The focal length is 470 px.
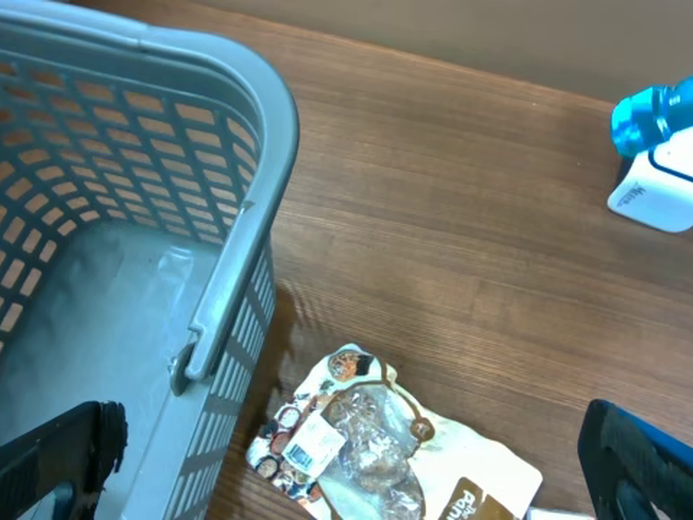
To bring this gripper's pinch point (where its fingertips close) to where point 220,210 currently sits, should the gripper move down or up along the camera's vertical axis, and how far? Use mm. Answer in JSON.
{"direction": "up", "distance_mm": 77}

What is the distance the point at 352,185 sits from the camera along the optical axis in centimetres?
54.5

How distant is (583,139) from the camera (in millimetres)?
567

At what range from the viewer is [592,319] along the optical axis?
1.586 feet

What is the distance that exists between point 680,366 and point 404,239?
0.306 m

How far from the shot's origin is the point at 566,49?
560 millimetres

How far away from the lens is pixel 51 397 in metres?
0.438

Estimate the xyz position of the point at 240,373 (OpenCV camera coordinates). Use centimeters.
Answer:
(-8.0, 8.6, 35.3)

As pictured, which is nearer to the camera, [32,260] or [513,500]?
[513,500]

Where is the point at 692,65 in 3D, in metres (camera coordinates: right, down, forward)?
(0.395, -0.222, 0.527)

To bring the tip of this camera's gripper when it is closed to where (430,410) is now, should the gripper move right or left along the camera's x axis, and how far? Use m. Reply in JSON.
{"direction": "right", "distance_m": 0.083}

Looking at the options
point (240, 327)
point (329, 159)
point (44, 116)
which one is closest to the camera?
point (240, 327)

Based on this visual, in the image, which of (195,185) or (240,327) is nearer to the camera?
(240,327)

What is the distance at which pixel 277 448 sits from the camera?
42.5 cm

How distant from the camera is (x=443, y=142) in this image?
1.859 ft

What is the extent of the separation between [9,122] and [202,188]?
0.504 feet

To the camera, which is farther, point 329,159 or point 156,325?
point 329,159

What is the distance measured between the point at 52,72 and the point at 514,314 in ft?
1.465

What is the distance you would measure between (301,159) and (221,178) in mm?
211

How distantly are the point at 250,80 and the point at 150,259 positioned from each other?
29.9 cm

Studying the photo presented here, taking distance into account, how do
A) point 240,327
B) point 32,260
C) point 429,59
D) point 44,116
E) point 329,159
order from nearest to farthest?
1. point 240,327
2. point 44,116
3. point 32,260
4. point 329,159
5. point 429,59

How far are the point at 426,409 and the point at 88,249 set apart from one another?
38.1 cm

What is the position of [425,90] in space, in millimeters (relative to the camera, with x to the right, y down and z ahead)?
(101, -217, 596)

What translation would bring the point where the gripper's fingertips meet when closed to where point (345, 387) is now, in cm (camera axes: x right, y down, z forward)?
(0.0, 8.5, 33.9)

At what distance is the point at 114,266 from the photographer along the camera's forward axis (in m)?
0.482

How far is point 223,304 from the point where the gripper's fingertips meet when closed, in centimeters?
11.8

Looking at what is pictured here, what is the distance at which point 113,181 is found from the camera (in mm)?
413
